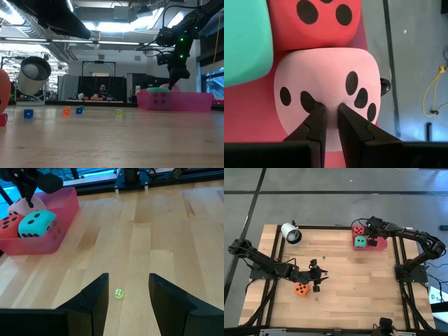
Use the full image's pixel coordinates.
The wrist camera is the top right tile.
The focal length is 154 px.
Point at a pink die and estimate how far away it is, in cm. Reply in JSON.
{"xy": [326, 89], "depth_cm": 10.0}
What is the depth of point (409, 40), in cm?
176.7
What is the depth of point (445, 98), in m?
2.439
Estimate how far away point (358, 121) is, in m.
0.077
